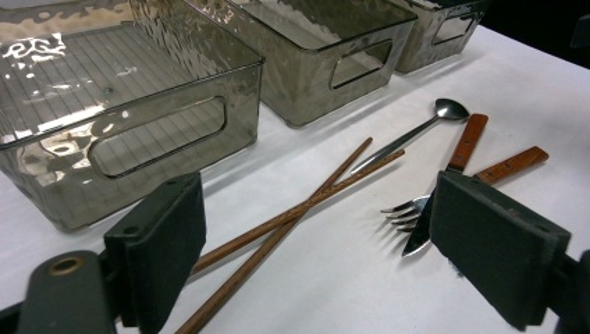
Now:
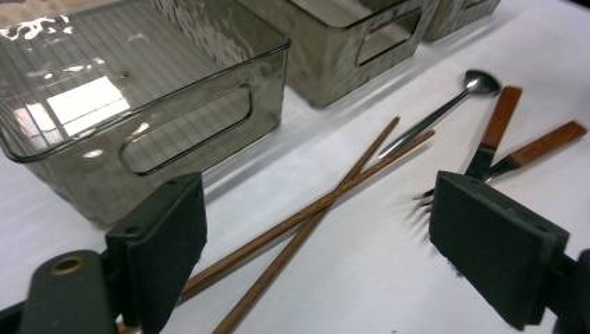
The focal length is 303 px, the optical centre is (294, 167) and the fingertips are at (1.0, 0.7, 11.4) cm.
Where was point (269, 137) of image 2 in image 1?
[244, 151]
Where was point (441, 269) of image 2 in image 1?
[409, 281]
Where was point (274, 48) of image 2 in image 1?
[249, 63]
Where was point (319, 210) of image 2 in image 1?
[289, 220]
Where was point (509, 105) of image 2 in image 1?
[476, 130]
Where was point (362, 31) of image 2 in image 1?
[334, 55]
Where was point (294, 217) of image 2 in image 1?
[263, 226]
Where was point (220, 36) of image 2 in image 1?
[203, 58]
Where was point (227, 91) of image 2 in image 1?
[202, 100]
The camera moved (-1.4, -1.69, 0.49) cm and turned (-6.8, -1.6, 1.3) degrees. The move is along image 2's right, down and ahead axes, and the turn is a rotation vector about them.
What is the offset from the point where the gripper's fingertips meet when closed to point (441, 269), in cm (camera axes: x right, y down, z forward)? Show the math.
Match in image 1: (409, 281)
Lens distortion: small
With the camera's turn undone = (409, 281) rotated by (6.8, 1.6, -1.3) degrees = (417, 240)
Disparity in y = 240 - 269 = -29 px
Pixels from centre = 240 - 167 = 73 px
Depth = (focal length · move down - pixels from centre · move ahead) / disparity = (303 · (-1.69) - 73 · 0.49) / (-29) = (-512.07 - 35.77) / (-29) = -547.84 / (-29) = 18.9 cm
Right of the camera = (x - centre x) · depth / focal length = (441 - 294) · 18.9 / 303 = 9.2 cm
Down from the camera = (y - centre y) · depth / focal length = (269 - 167) · 18.9 / 303 = 6.4 cm
Offset = (right, down, depth) - fingertips = (9.2, 6.4, 18.9) - (1.0, 0.7, 11.4) = (8.2, 5.7, 7.5) cm
Between the fingers? no
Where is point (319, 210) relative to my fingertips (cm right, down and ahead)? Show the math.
Match in image 1: (289, 220)
Lens distortion: small
With the camera's turn undone = (289, 220) rotated by (6.8, 1.6, -1.3) degrees = (298, 184)
Disparity in y = 184 - 210 = -26 px
Pixels from centre = 184 - 167 = 17 px
Depth = (focal length · move down - pixels from centre · move ahead) / disparity = (303 · (-1.69) - 17 · 0.49) / (-26) = (-512.07 - 8.33) / (-26) = -520.4 / (-26) = 20.0 cm
Right of the camera = (x - centre x) · depth / focal length = (319 - 294) · 20.0 / 303 = 1.7 cm
Down from the camera = (y - centre y) · depth / focal length = (210 - 167) · 20.0 / 303 = 2.8 cm
Offset = (right, down, depth) - fingertips = (1.7, 2.8, 20.0) - (1.0, 0.7, 11.4) = (0.7, 2.1, 8.6) cm
Between the fingers? no
